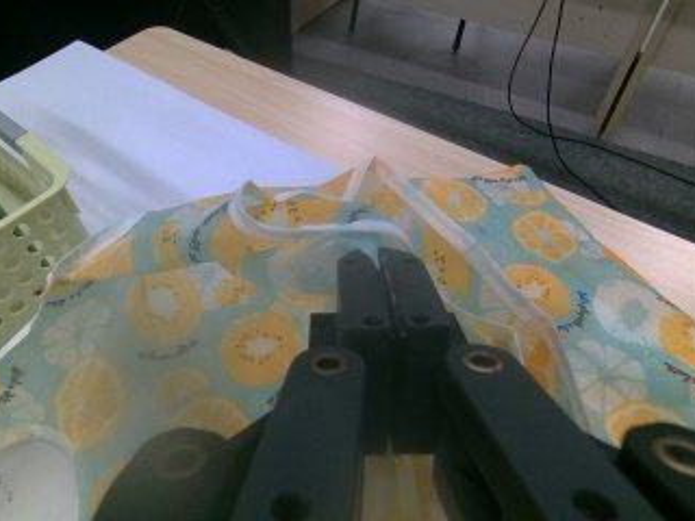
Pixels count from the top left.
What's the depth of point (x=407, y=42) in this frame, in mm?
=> The depth of point (x=407, y=42) is 1725 millimetres.
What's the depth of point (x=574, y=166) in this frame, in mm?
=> The depth of point (x=574, y=166) is 1317 millimetres.
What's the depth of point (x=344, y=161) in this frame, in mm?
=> The depth of point (x=344, y=161) is 409 millimetres.
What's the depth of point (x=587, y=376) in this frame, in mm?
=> The depth of point (x=587, y=376) is 261 millimetres.
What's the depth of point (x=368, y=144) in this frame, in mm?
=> The depth of point (x=368, y=144) is 422 millimetres.
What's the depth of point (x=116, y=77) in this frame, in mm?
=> The depth of point (x=116, y=77) is 469 millimetres.
